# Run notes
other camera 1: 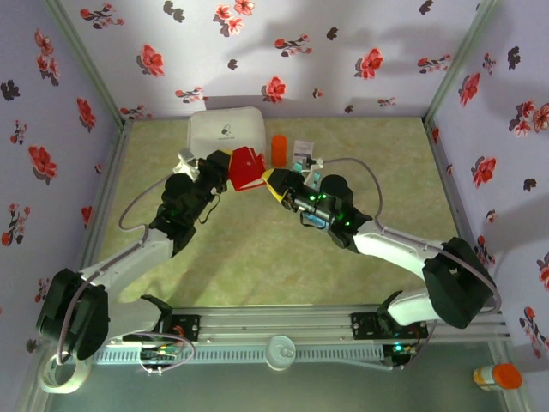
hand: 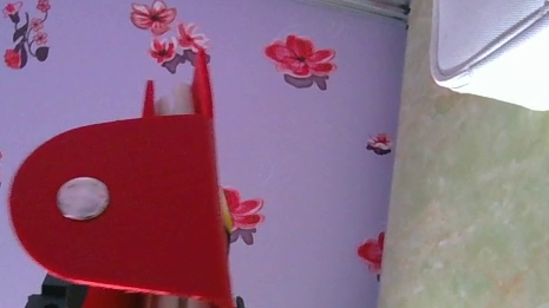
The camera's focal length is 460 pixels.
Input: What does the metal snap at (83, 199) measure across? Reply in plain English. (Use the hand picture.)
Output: Maybe 10 mm.
